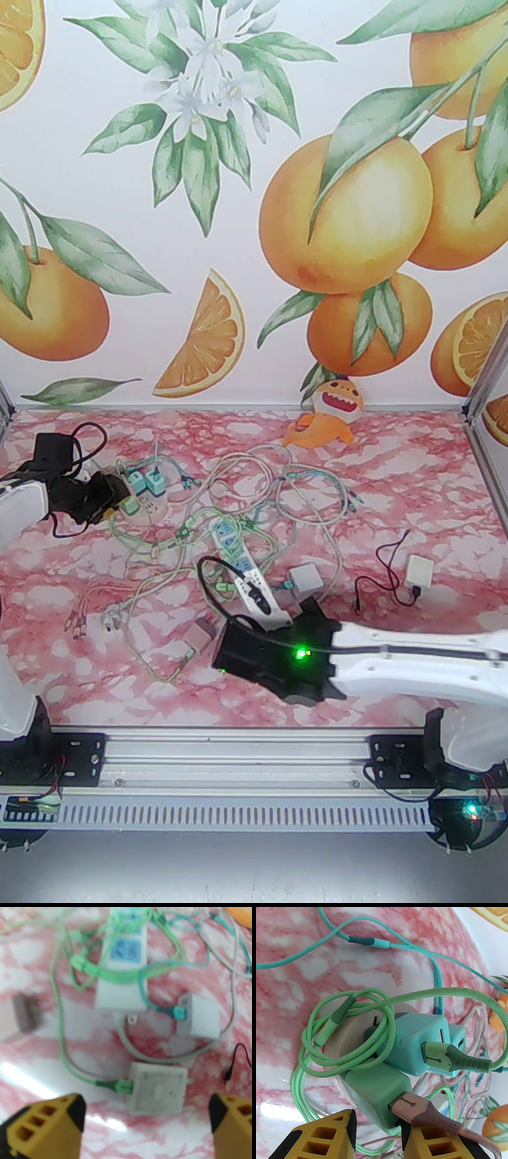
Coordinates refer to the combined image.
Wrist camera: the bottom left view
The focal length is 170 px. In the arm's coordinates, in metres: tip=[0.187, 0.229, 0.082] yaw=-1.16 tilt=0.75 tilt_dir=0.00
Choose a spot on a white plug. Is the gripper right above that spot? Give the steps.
White plug: pixel (157, 1087)
Going straight down, the gripper lands at: (126, 1089)
Error right in the image ≈ 0.029 m
Error up in the image ≈ 0.002 m
Image right, in the arm's axes = (cos(yaw), sin(yaw)) = (cos(-1.16), sin(-1.16)) = (0.399, -0.917)
Image up, in the arm's axes = (-sin(yaw), cos(yaw)) = (0.917, 0.399)
Move = error right × image right + error up × image up = 0.029 × (0.399, -0.917) + 0.002 × (0.917, 0.399) = (0.013, -0.026) m
New position = tip + move = (0.187, 0.229) + (0.013, -0.026) = (0.200, 0.203) m
Distance to move = √(0.013² + (-0.026)²) = 0.029 m
Lined up (within 0.02 m)? 0.029 ≥ 0.02, so no
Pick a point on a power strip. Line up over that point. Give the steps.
Power strip: pixel (122, 996)
Going straight down, the gripper lands at: (126, 1089)
Error right in the image ≈ -0.007 m
Error up in the image ≈ 0.089 m
Image right, in the arm's axes = (cos(yaw), sin(yaw)) = (cos(-1.16), sin(-1.16)) = (0.399, -0.917)
Image up, in the arm's axes = (-sin(yaw), cos(yaw)) = (0.917, 0.399)
Move = error right × image right + error up × image up = -0.007 × (0.399, -0.917) + 0.089 × (0.917, 0.399) = (0.079, 0.042) m
New position = tip + move = (0.187, 0.229) + (0.079, 0.042) = (0.266, 0.271) m
Distance to move = √(0.079² + 0.042²) = 0.089 m
Lined up already (within 0.02 m)? 0.089 ≥ 0.02, so no
